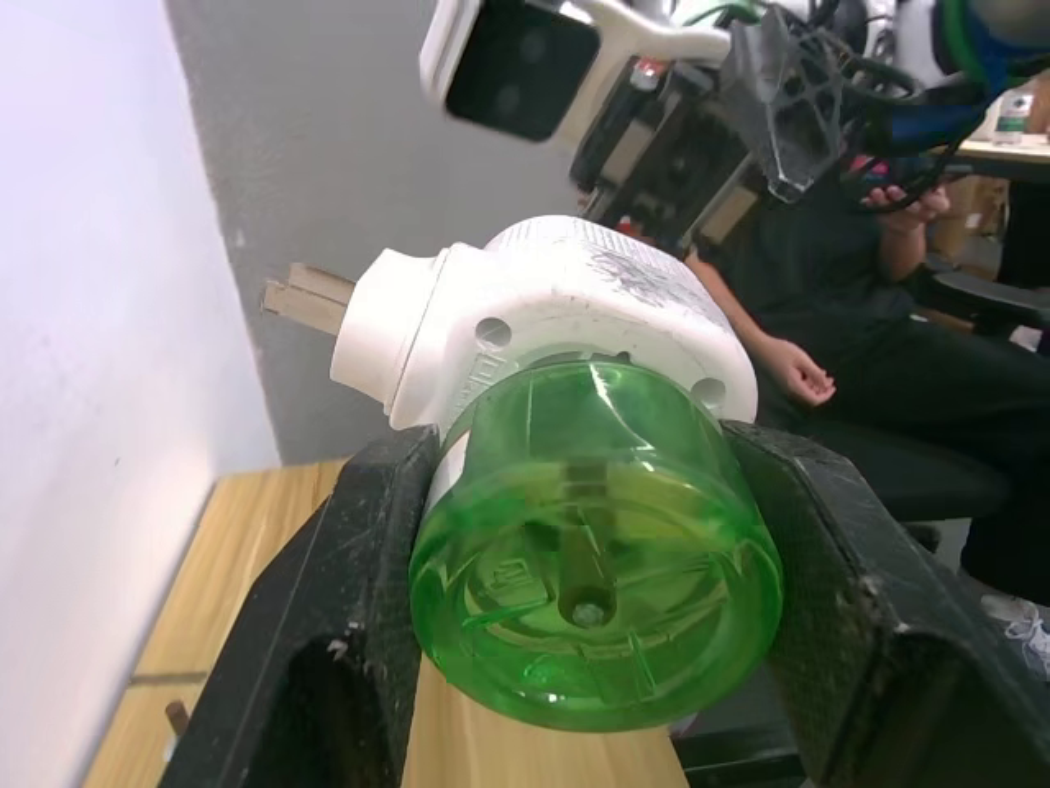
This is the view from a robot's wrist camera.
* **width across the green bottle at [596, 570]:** 4 centimetres
